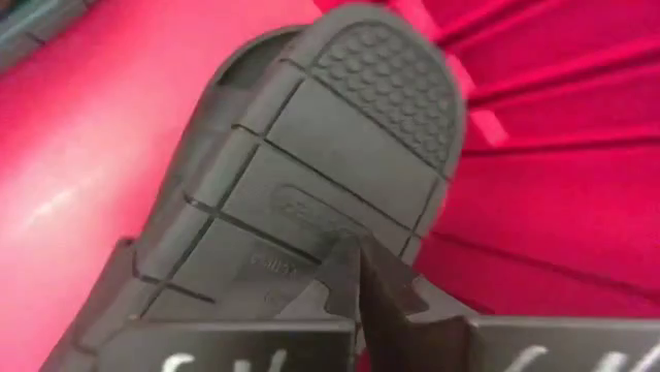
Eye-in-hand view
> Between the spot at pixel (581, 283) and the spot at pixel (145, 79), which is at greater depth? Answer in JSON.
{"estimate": "spot at pixel (145, 79)"}
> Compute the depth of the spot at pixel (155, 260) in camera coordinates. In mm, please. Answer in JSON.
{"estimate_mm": 99}
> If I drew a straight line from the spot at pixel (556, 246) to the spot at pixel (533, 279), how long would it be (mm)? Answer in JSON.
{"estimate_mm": 15}
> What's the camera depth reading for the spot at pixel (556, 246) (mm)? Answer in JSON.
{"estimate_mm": 127}
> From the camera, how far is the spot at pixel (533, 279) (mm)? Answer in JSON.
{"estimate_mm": 129}
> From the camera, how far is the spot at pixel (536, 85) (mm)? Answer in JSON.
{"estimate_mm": 121}
